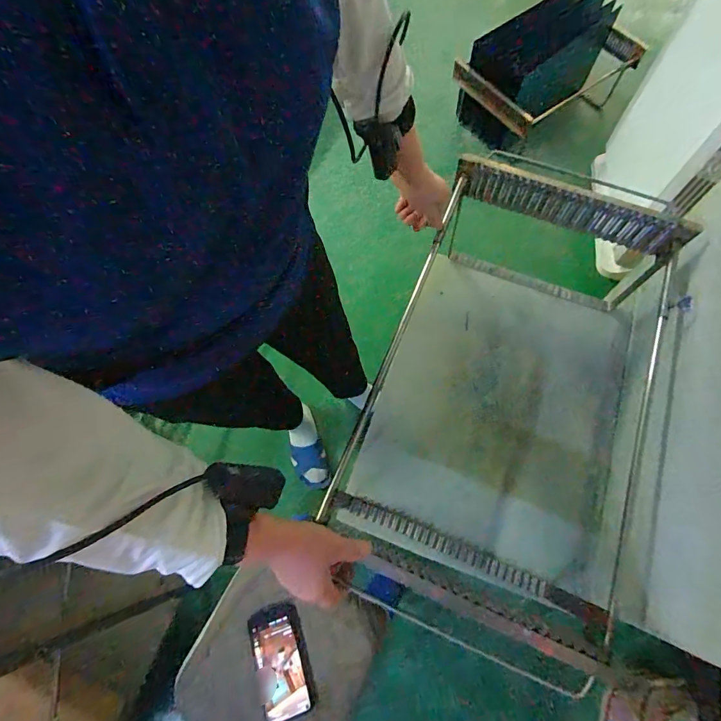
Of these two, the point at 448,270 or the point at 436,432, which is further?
the point at 448,270

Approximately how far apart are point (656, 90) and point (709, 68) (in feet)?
0.768

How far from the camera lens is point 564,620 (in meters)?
0.615

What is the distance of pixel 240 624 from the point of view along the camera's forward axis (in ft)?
2.438

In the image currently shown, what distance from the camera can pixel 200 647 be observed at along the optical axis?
2.467 ft

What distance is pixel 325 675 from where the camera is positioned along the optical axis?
69.6 cm

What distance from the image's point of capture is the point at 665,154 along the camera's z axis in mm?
1231

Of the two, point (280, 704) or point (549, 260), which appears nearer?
point (280, 704)

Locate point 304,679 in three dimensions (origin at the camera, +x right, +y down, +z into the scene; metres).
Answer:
(-0.091, 0.540, 0.700)

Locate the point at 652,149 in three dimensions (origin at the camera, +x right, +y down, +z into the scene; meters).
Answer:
(1.006, -0.726, 1.293)

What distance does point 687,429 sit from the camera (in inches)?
20.97

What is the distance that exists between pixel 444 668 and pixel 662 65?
182.1cm

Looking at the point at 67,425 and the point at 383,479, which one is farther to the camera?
the point at 383,479

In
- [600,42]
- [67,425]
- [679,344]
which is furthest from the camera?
[600,42]

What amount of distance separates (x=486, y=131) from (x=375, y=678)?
1831mm

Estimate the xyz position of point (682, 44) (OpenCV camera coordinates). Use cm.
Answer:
(97.1, -94.9, 111.6)

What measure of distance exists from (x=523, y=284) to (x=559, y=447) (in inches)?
13.66

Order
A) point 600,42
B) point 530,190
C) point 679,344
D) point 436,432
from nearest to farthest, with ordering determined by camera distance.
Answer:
point 679,344 → point 530,190 → point 436,432 → point 600,42

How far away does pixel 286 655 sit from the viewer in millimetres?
714

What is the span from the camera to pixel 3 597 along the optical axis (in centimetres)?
67.3

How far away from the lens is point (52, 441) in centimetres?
26.5

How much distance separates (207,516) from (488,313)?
26.83 inches

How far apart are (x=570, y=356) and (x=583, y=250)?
0.798 meters
